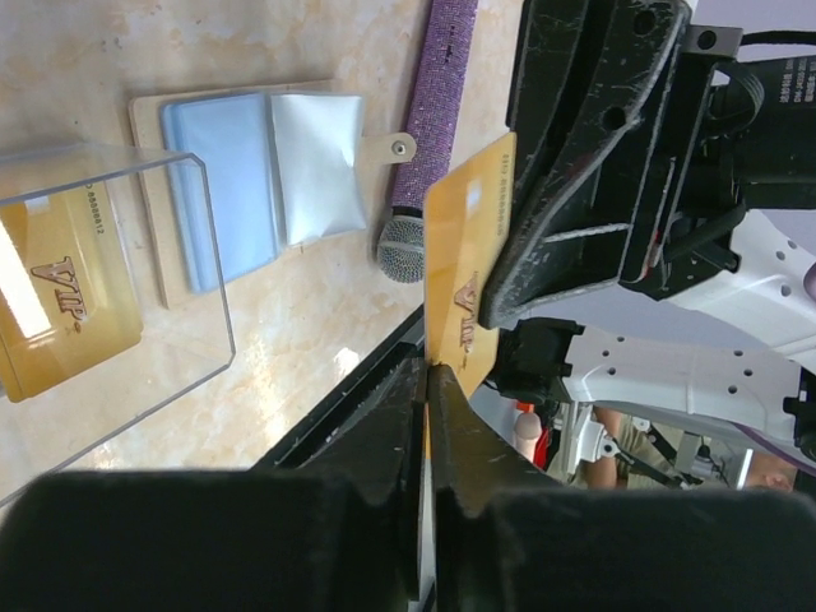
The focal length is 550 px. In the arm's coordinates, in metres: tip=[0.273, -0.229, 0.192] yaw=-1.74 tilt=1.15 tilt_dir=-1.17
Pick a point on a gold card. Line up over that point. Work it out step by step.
Gold card: pixel (31, 251)
Spot straight below the gripper: (63, 286)
Offset right in the picture ≈ -0.009 m
Offset up in the picture ≈ 0.017 m
Picture right, in the arm's axes = (cos(yaw), sin(yaw)) = (cos(-1.74), sin(-1.74)) = (-0.168, -0.986)
Picture up, in the arm's axes = (-sin(yaw), cos(yaw)) = (0.986, -0.168)
Move = offset right × picture right + offset up × picture up = -0.009 × (-0.168, -0.986) + 0.017 × (0.986, -0.168) = (0.018, 0.006) m
Target = tip + move = (0.273, -0.229) + (0.018, 0.006) = (0.291, -0.223) m
Length of the move = √(0.018² + 0.006²) = 0.019 m
Already lined up (within 0.02 m)? 0.019 < 0.02, so yes
